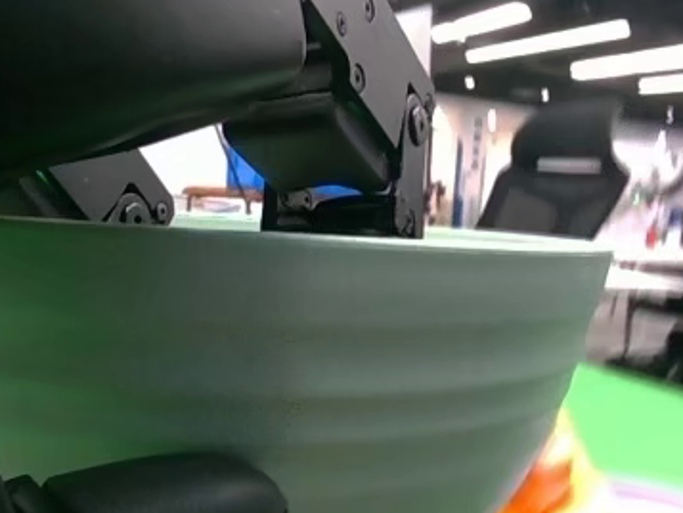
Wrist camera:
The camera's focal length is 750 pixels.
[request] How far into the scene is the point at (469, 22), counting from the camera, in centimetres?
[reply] 539.6 centimetres
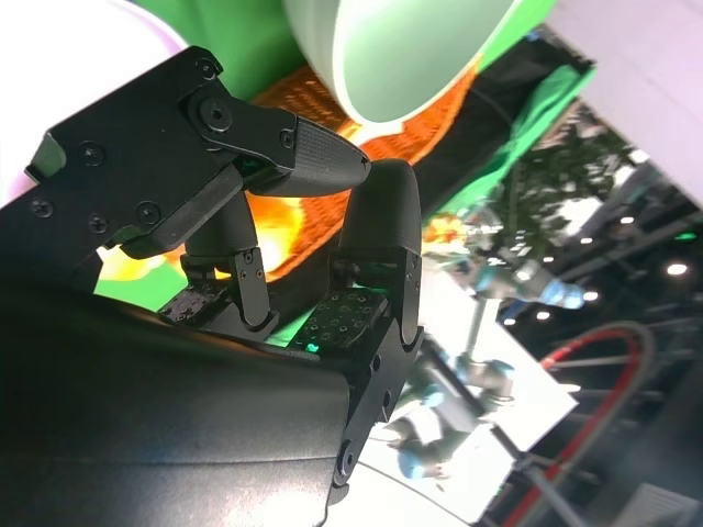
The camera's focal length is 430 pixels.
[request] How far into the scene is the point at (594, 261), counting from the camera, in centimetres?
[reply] 542.7 centimetres
